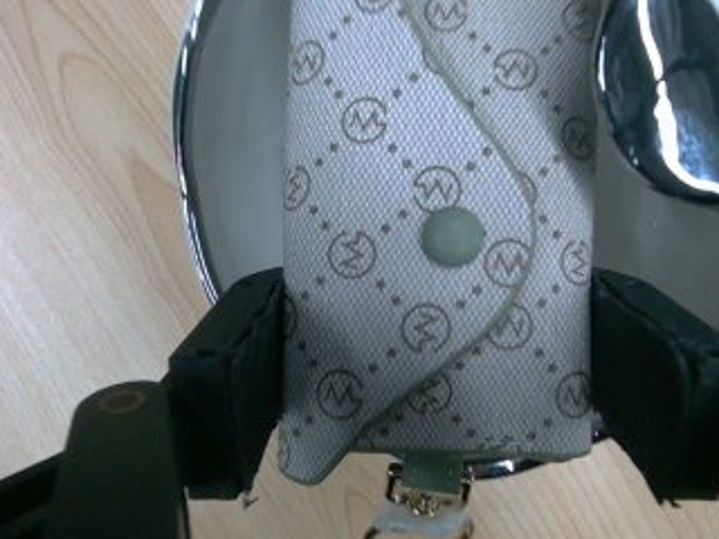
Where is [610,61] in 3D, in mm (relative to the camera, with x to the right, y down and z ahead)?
(39, -33, 73)

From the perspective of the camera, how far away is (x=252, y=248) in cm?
12.9

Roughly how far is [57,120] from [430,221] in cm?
16.3

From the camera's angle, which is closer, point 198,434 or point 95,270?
point 198,434

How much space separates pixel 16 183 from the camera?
0.185 m

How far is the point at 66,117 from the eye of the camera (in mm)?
183

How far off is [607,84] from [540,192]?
20 millimetres

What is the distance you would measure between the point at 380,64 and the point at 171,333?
145 mm

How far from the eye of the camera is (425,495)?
0.288 ft

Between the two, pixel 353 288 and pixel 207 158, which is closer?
pixel 353 288

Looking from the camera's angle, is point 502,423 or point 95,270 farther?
point 95,270

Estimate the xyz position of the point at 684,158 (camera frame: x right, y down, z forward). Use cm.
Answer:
(5.1, -1.7, 7.2)

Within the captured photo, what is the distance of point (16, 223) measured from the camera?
186 mm

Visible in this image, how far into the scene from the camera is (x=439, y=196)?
3.25 inches

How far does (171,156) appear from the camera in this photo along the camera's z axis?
0.608ft

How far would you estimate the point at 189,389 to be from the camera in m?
0.068

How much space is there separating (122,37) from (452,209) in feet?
0.518

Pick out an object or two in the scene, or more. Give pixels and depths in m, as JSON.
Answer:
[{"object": "monogrammed grey key pouch", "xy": [425, 225], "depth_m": 0.083}]
